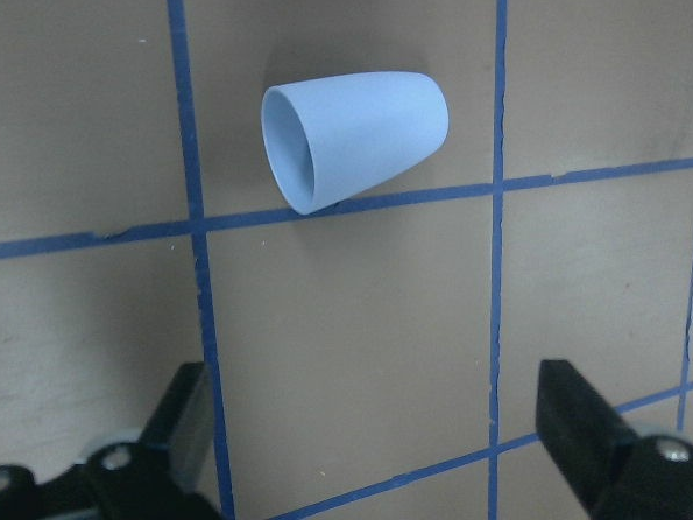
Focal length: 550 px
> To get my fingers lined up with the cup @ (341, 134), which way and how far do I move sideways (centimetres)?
left 1.1
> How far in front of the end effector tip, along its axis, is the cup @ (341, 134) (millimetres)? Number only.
164
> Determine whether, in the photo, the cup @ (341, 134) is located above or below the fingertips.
above
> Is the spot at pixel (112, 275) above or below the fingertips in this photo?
above
